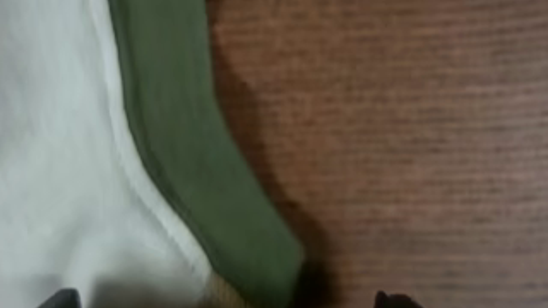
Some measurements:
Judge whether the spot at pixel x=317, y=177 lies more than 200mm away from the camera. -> No
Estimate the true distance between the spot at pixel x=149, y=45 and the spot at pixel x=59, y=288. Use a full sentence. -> The actual distance between the spot at pixel x=149, y=45 and the spot at pixel x=59, y=288 is close to 50mm.
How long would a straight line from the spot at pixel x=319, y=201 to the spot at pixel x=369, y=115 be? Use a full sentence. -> The actual distance between the spot at pixel x=319, y=201 and the spot at pixel x=369, y=115 is close to 19mm.
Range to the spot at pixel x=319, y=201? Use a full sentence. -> In this image, the depth of the spot at pixel x=319, y=201 is roughly 110mm.
